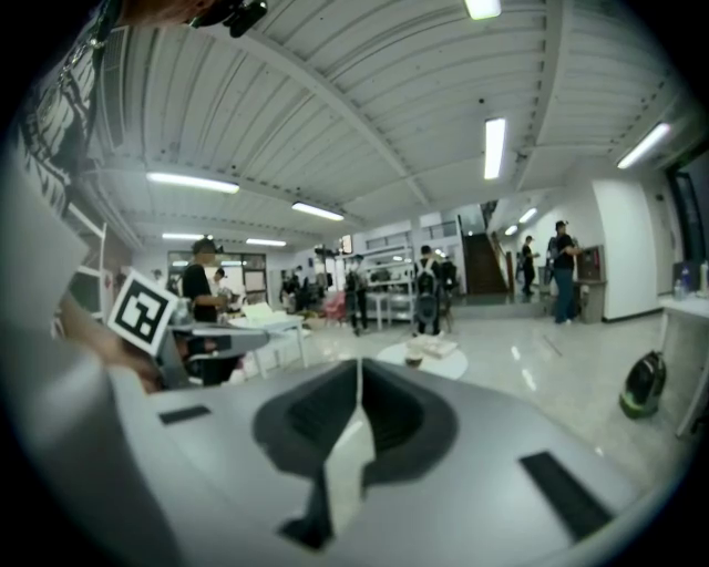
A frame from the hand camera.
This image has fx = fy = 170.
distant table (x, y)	443,362
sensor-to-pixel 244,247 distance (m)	4.7
